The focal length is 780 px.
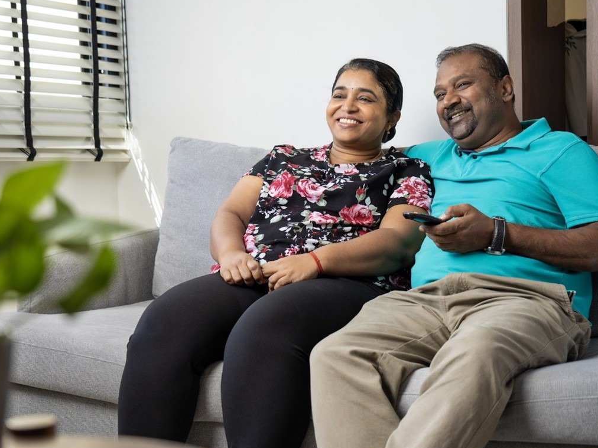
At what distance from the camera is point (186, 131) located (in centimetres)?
300

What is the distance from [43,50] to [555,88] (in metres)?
1.85

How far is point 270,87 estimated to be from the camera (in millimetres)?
2789

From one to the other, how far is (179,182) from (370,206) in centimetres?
69

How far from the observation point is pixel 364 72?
213cm

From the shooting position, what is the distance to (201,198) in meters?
2.31

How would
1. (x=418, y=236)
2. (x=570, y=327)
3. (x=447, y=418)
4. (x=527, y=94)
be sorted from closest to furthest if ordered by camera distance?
(x=447, y=418), (x=570, y=327), (x=418, y=236), (x=527, y=94)

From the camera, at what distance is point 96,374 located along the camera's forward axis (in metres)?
1.75

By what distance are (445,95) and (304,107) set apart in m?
0.80

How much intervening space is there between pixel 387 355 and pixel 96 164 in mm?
1968

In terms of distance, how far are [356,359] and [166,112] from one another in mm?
1868

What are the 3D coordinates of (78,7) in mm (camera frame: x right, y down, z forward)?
(-857, -839, 3010)

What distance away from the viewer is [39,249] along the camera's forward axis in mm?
535

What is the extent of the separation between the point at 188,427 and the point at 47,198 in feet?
3.80

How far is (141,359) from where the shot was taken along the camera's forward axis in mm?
1595

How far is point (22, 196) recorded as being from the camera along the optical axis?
1.70 ft

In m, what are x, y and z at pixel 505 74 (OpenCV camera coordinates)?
(0.53, -0.38, 2.01)

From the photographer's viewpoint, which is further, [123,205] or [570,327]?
[123,205]

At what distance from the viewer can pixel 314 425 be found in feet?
4.73

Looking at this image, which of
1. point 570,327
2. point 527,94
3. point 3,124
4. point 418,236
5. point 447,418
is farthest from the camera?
point 3,124

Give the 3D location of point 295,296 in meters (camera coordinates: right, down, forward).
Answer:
(-0.01, 0.15, 1.65)

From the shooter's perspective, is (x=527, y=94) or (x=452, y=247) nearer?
(x=452, y=247)

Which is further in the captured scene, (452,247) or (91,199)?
(91,199)
